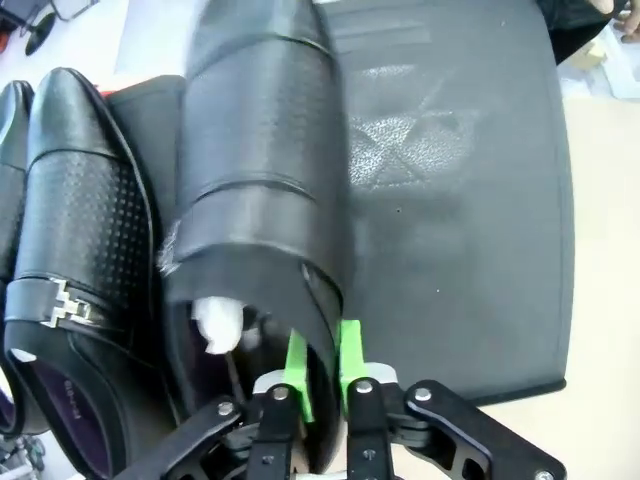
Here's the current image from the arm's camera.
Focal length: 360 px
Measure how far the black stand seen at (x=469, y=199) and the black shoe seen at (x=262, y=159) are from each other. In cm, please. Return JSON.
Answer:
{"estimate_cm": 11.5}
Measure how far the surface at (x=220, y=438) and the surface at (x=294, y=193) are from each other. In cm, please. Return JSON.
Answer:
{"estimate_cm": 8.7}
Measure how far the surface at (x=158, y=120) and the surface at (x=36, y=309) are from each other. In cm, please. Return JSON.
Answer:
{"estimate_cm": 13.2}
